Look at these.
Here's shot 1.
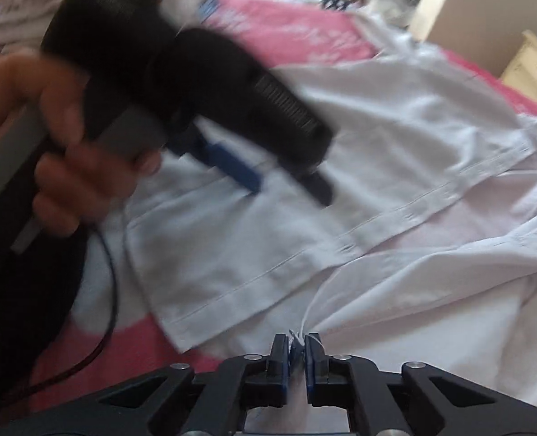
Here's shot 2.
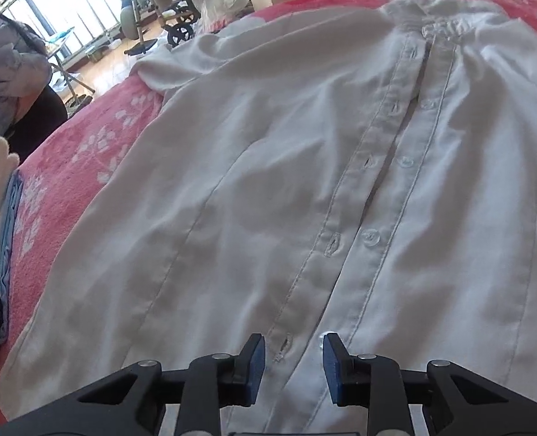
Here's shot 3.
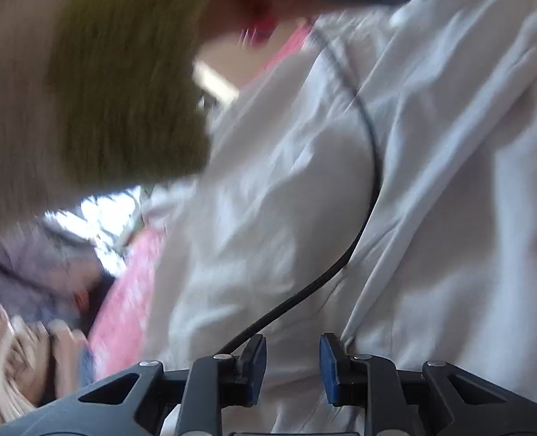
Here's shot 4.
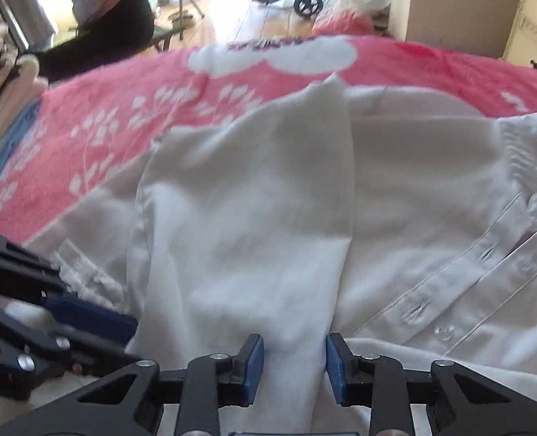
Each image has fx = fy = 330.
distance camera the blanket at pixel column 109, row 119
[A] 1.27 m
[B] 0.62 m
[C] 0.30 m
[C]
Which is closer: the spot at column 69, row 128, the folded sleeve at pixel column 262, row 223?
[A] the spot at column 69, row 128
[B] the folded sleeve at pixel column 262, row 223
[B]
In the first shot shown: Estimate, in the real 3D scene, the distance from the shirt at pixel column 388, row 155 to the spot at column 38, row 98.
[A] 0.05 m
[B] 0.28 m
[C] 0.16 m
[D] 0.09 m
[B]
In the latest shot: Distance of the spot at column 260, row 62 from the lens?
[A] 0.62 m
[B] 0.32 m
[B]
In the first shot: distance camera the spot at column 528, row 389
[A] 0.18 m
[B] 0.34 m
[A]
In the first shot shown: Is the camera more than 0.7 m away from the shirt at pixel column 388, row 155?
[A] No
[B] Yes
[A]
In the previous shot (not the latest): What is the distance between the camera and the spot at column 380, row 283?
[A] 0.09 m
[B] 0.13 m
[B]
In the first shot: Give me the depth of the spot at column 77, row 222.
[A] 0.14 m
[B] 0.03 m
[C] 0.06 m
[A]
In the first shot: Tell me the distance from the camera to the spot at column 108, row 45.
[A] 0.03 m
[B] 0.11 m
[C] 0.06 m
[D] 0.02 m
[B]
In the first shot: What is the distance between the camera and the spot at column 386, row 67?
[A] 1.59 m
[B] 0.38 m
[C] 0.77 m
[B]
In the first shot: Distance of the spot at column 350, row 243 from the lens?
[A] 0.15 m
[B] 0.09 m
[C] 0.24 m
[C]
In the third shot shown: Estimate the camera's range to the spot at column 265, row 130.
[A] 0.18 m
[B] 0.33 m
[B]
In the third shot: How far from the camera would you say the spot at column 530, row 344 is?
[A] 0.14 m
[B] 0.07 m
[B]
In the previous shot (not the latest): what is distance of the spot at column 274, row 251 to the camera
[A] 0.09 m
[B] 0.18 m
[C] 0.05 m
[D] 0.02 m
[B]
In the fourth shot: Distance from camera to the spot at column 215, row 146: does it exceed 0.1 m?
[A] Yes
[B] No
[A]
